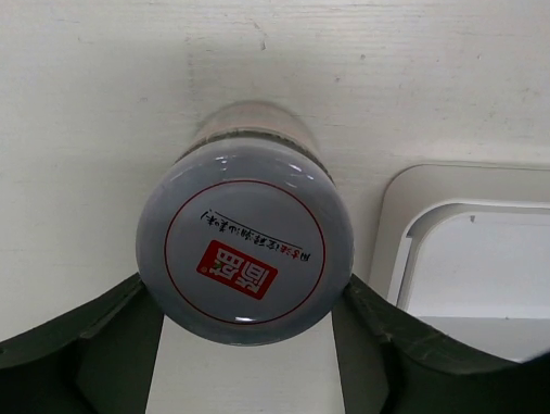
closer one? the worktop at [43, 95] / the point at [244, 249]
point at [244, 249]
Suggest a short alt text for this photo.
Round-lidded container between black gripper fingers
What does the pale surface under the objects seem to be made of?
It looks like white-painted or white-finished wood.
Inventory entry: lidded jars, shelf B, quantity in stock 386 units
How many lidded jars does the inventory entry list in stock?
The entry lists 386 units in stock.
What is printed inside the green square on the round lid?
The printed block on the lid is red, not green, and it has white characters in it.
